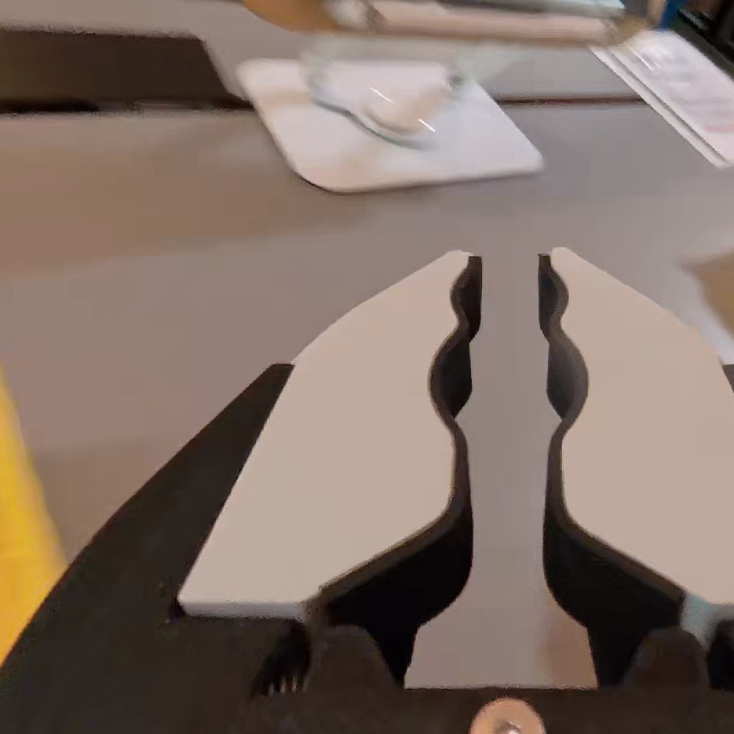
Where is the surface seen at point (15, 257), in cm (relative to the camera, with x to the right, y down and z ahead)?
(-18.1, -6.4, 39.6)

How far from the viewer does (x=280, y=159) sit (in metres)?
0.485

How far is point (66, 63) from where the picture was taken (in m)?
0.510

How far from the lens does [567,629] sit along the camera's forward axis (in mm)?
305

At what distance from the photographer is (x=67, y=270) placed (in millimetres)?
395

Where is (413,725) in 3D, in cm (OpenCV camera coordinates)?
(0.5, 2.8, 5.4)

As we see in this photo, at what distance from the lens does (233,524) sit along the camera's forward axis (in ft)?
0.261

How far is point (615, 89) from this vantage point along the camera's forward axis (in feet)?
2.218

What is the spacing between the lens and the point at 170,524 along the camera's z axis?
81 mm

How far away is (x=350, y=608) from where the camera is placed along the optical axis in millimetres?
70

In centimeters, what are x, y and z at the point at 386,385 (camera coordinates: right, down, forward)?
(0.4, 0.2, 9.5)

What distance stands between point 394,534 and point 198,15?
0.632 metres

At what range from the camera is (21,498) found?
8.36 inches

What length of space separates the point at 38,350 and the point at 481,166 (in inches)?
13.45
